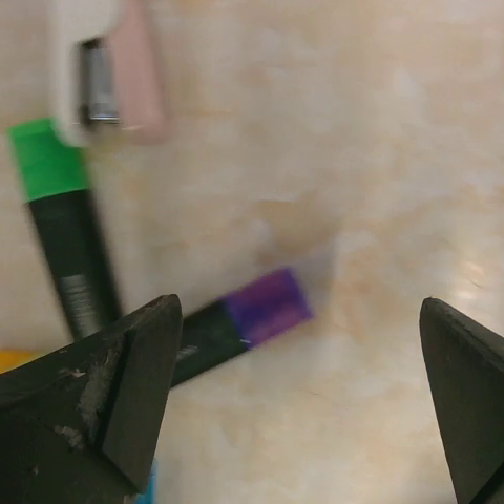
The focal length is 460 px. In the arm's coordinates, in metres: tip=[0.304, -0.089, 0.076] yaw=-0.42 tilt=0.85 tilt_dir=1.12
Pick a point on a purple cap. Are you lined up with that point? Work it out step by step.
Purple cap: at (249, 315)
Spot straight below the gripper: (293, 294)
Gap right in the image: about -0.019 m
Gap up in the image: about -0.009 m
Image right, in the arm's axes = (cos(yaw), sin(yaw)) = (cos(-0.42), sin(-0.42)) = (0.913, -0.408)
Image up, in the arm's axes = (-sin(yaw), cos(yaw)) = (0.408, 0.913)
Move = gap right * image right + gap up * image up = -0.019 * (0.913, -0.408) + (-0.009) * (0.408, 0.913) = (-0.021, 0.000) m
Goal = tip + move = (0.304, -0.089) + (-0.021, 0.000) = (0.283, -0.089) m
Distance to move = sqrt((-0.021)^2 + 0.000^2) = 0.021 m
Lined up (within 0.02 m)? 0.021 >= 0.02, so no
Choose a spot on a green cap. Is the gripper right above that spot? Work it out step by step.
Green cap: at (50, 166)
Spot straight below the gripper: (293, 294)
Gap right in the image: about -0.102 m
Gap up in the image: about 0.054 m
Image right, in the arm's axes = (cos(yaw), sin(yaw)) = (cos(-0.42), sin(-0.42)) = (0.913, -0.408)
Image up, in the arm's axes = (-sin(yaw), cos(yaw)) = (0.408, 0.913)
Move = gap right * image right + gap up * image up = -0.102 * (0.913, -0.408) + 0.054 * (0.408, 0.913) = (-0.071, 0.091) m
Goal = tip + move = (0.304, -0.089) + (-0.071, 0.091) = (0.233, 0.002) m
Distance to move = sqrt((-0.071)^2 + 0.091^2) = 0.115 m
Lined up (within 0.02 m)? 0.115 >= 0.02, so no
